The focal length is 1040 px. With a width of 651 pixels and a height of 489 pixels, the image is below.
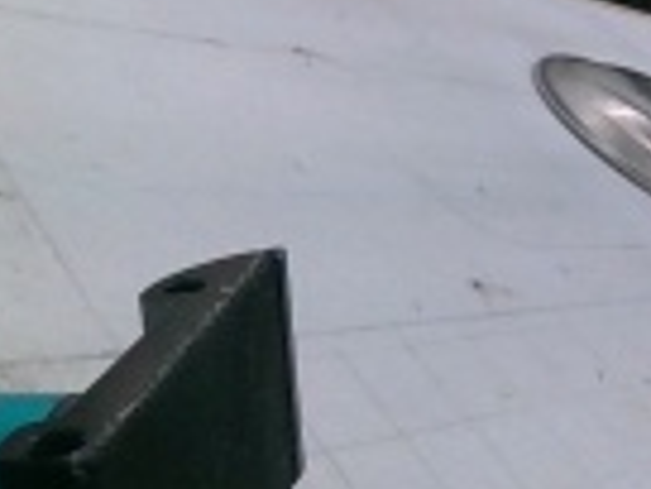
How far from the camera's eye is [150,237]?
234 millimetres

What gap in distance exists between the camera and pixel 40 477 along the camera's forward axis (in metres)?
0.066

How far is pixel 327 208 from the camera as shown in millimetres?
275

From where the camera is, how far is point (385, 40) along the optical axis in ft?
1.313

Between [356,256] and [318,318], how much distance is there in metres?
0.034

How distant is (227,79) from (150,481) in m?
0.248

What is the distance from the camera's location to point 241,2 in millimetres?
366

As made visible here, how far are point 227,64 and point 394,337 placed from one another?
119 millimetres

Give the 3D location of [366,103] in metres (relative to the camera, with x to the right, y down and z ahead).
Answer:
(0.015, -0.046, 0.342)

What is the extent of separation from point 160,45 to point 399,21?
0.459ft

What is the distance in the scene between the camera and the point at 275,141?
0.292 m

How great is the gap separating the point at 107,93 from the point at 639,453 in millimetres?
157

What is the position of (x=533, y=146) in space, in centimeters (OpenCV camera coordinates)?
(7.6, -3.6, 37.5)

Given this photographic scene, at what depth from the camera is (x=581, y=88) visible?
0.440m

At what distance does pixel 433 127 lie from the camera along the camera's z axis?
35.0cm

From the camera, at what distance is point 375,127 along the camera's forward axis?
1.080 ft

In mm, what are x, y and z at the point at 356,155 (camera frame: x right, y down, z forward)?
(10, -26, 307)
